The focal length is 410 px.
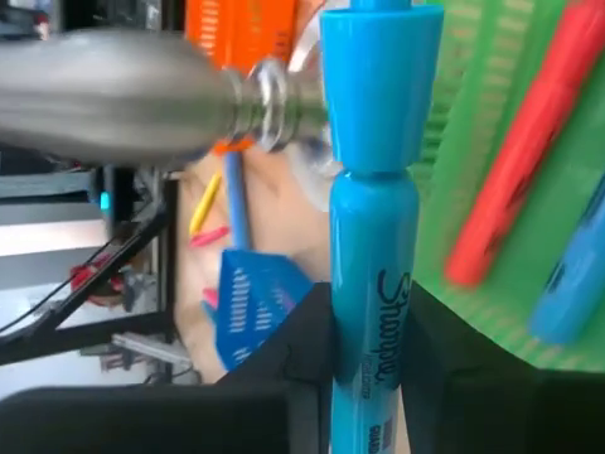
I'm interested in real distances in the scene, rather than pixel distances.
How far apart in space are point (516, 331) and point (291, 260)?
21.0 centimetres

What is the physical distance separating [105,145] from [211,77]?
5.2 centimetres

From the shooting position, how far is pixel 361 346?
0.081 m

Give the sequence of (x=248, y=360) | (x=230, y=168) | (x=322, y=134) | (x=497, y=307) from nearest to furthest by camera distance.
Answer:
(x=248, y=360), (x=497, y=307), (x=322, y=134), (x=230, y=168)

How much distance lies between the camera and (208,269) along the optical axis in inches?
22.70

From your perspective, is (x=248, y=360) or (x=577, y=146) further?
(x=577, y=146)

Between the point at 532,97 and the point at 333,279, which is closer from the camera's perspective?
the point at 333,279

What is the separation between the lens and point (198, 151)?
18.7 cm

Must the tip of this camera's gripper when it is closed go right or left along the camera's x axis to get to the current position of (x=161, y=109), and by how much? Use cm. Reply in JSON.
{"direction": "left", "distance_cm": 7.1}

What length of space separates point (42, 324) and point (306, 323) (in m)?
0.752

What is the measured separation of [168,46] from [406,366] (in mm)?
152

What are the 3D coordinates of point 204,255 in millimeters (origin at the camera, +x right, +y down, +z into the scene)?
(-137, 40, 583)

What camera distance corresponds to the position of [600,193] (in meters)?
0.133

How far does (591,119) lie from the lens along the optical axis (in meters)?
0.143

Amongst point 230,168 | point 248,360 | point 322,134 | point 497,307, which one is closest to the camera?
point 248,360

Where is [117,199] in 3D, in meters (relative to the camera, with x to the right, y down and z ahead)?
(-0.445, -0.065, 1.005)

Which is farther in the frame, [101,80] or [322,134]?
[322,134]

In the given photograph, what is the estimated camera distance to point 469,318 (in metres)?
0.176

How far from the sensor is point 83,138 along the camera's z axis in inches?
6.45

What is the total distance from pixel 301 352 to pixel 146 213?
0.702 meters

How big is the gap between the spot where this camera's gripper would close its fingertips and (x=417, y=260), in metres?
0.091

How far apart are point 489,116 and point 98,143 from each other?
0.160 metres

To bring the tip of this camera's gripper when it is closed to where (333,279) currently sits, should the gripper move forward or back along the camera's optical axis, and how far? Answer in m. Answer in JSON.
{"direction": "back", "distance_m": 0.027}

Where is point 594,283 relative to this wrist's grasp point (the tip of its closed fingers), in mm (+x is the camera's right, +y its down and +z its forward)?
(88, 0, 30)

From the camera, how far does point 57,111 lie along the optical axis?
0.157 metres

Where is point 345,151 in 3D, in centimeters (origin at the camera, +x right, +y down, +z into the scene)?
(0.7, -1.3, 6.9)

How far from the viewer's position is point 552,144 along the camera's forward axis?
0.509 ft
